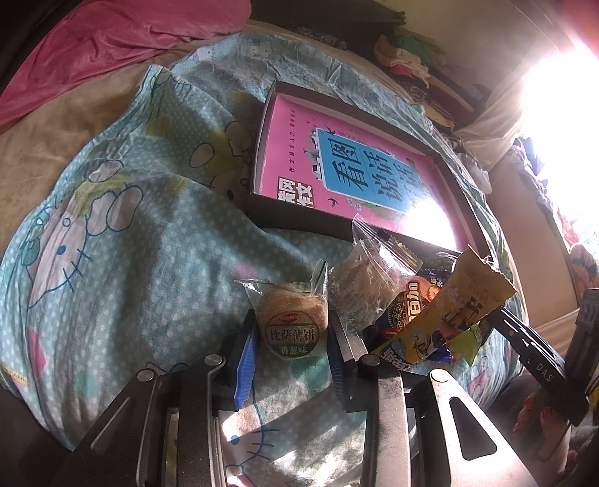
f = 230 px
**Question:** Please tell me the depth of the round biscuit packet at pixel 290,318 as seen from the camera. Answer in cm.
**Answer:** 10.4

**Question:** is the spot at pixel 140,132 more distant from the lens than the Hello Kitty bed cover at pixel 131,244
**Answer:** yes

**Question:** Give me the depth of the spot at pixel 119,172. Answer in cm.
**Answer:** 13.7

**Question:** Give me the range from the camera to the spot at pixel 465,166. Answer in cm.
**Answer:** 109.7

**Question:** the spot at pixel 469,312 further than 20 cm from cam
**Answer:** no

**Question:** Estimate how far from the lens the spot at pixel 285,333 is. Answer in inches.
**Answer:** 4.1

